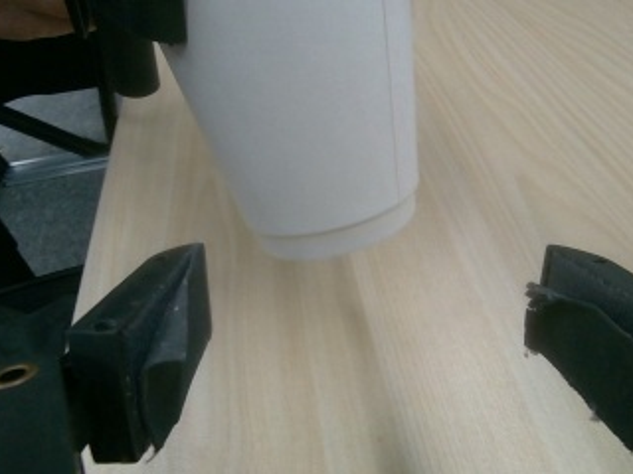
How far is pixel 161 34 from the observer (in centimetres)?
10.7

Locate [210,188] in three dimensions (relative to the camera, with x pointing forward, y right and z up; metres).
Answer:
(0.254, -0.062, 0.028)

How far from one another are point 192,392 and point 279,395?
37 mm

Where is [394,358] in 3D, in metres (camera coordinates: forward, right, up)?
(0.181, 0.033, -0.051)

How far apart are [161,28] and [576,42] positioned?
0.332 meters

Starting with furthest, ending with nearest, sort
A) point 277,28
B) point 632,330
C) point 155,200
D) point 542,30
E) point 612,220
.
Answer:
point 542,30 → point 155,200 → point 612,220 → point 277,28 → point 632,330

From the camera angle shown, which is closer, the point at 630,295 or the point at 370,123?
the point at 630,295

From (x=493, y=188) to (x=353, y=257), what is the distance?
0.296 ft

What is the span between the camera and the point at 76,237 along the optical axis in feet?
3.446

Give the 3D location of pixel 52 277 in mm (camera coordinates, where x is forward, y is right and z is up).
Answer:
(440, -265, -41)

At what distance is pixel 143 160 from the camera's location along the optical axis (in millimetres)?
274

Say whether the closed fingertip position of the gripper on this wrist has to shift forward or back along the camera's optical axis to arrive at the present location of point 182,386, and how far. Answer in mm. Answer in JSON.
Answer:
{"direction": "back", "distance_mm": 34}

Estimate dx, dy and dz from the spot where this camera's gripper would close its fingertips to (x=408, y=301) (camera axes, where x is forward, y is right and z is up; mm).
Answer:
(85, 30, -23)

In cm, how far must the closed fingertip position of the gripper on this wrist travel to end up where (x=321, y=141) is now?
3.6

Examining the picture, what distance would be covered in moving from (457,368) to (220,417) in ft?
0.323

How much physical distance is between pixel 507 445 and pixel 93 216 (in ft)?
3.686

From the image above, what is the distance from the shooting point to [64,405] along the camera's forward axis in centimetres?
5.7

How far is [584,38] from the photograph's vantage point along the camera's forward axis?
32.1 cm

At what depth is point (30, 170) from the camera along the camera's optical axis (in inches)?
46.89

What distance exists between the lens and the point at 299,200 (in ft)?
0.424

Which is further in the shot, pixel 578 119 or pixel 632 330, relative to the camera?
pixel 578 119

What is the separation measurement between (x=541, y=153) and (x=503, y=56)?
0.108 m

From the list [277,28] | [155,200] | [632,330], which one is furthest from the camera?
[155,200]

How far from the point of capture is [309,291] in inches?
8.06

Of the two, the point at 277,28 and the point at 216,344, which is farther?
the point at 216,344

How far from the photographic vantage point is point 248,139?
121 millimetres

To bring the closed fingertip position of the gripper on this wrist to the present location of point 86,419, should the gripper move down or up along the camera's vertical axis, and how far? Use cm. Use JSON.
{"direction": "down", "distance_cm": 2.1}
